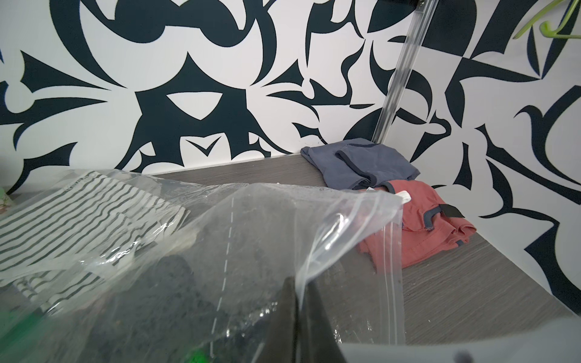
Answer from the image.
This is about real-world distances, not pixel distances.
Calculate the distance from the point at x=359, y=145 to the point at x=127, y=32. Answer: About 0.633 metres.
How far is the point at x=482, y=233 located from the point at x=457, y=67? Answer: About 0.422 metres.
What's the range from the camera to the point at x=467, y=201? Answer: About 0.567 metres.
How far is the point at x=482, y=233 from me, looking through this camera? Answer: About 0.545 metres.
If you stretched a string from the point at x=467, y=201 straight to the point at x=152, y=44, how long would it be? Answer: About 0.842 metres.
